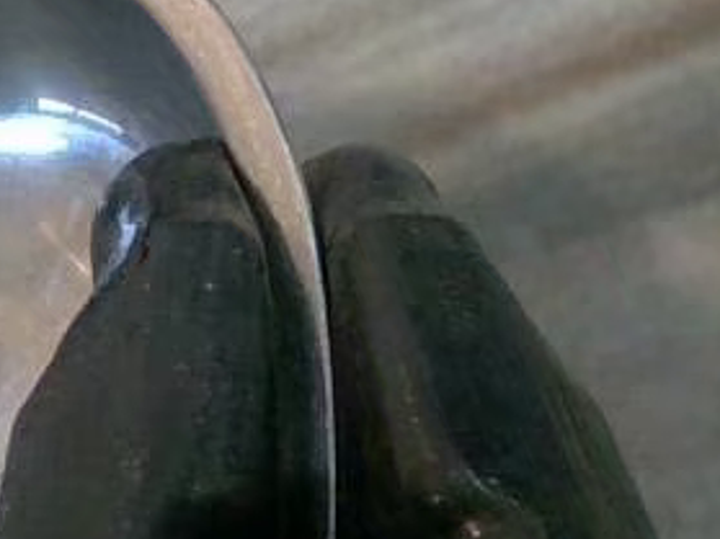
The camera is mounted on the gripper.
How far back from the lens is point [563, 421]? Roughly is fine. About 7cm from the camera.
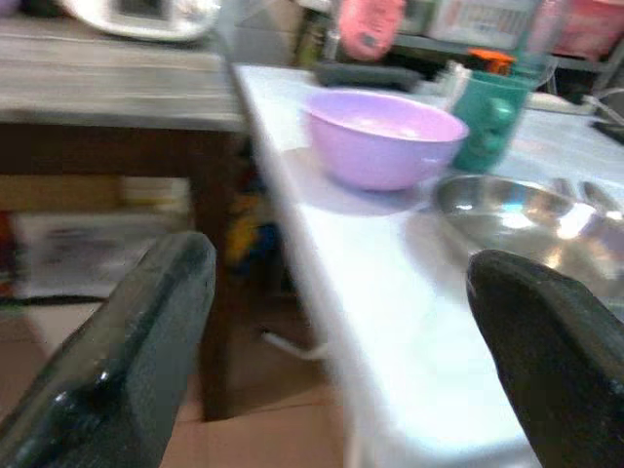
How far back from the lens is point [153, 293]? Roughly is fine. About 7cm from the camera.
